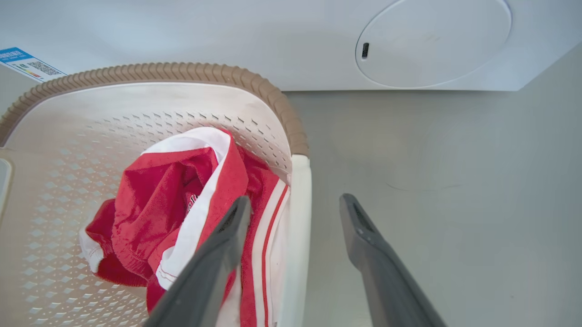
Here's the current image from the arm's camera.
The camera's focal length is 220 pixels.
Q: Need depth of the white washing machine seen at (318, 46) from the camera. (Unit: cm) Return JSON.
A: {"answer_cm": 17.8}
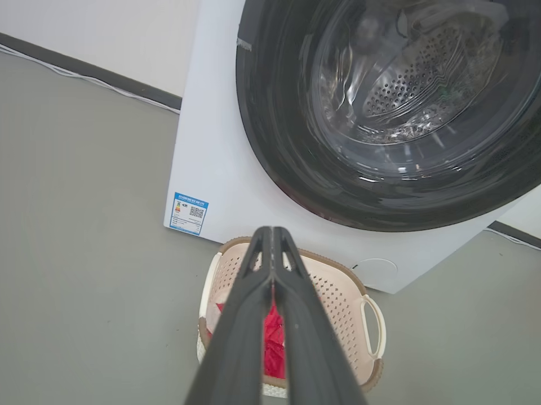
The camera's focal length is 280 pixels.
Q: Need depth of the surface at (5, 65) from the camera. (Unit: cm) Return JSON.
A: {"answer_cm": 85.1}
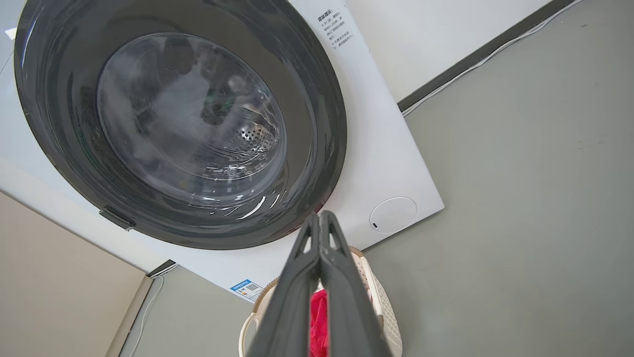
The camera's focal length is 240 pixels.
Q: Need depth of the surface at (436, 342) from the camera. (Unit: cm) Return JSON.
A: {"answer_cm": 42.1}
